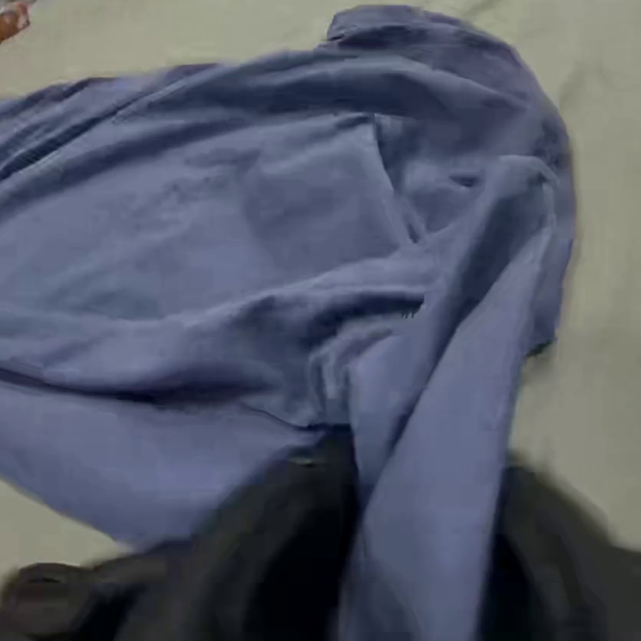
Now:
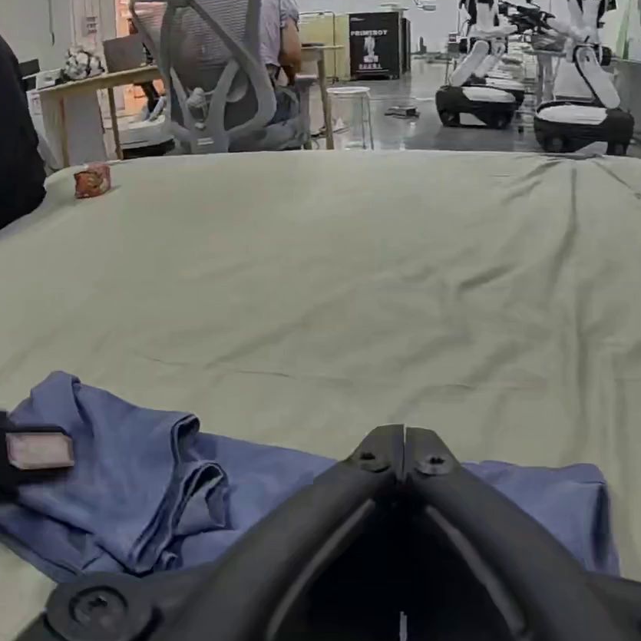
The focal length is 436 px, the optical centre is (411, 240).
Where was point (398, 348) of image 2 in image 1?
hidden
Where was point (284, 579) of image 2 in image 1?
on the gripper
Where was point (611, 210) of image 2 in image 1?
out of view
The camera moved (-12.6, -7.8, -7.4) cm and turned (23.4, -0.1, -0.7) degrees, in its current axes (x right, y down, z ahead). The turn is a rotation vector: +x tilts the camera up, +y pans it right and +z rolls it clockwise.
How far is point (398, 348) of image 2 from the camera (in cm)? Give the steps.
In image 1: hidden, so can't triangulate
Depth by eye ≈ 38.9 cm
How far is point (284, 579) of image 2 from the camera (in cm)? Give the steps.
In image 1: it moves with the camera, so can't triangulate
Depth by eye ≈ 5.5 cm
